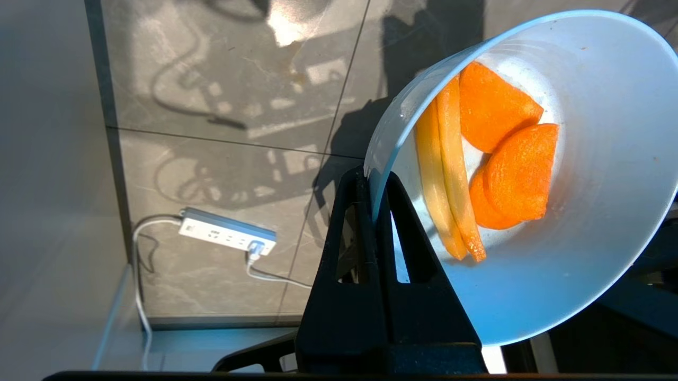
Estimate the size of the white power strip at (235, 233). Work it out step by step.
True size ≈ 21.2 cm
Opposite edges: (182, 220), (275, 244)
Size in the image = sqrt((275 - 182)^2 + (244 - 220)^2) = 96 px
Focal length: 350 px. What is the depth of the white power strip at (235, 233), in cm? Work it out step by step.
Depth = focal length * true size / size in the image = 350 * 21.2 / 96 = 77.3 cm
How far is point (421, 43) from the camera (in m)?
0.596
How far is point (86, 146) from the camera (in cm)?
43.5
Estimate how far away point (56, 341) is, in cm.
39.7
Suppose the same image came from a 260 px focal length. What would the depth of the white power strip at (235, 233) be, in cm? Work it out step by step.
Depth = focal length * true size / size in the image = 260 * 21.2 / 96 = 57.4 cm
